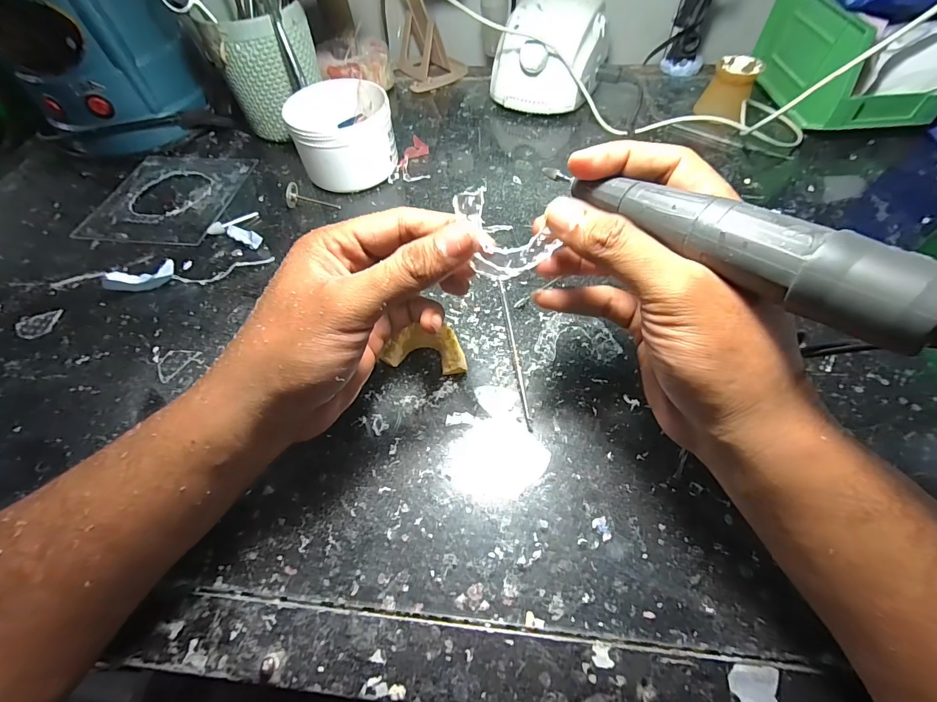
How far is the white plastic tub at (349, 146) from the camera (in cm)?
38.0
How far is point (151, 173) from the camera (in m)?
0.39
